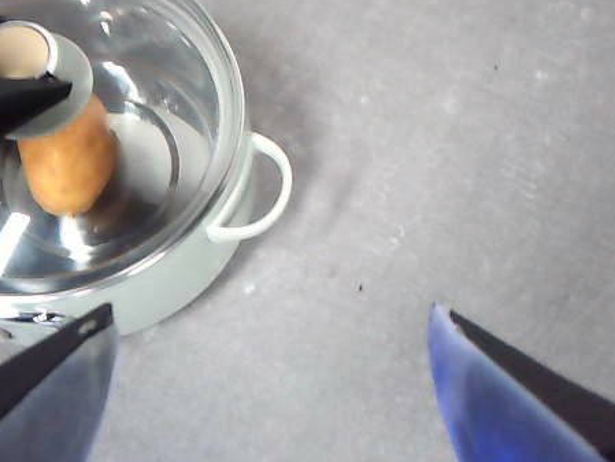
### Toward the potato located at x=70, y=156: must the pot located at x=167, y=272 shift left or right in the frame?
left

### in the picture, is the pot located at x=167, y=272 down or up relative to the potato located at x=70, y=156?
down

